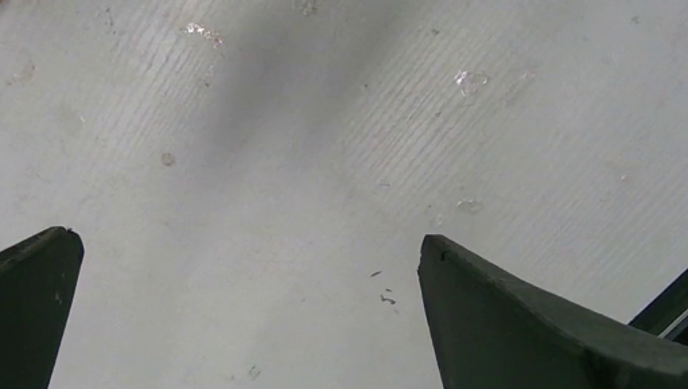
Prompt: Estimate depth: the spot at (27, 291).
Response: 11.1 cm.

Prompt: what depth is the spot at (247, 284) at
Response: 29.6 cm.

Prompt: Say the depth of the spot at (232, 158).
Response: 27.1 cm.

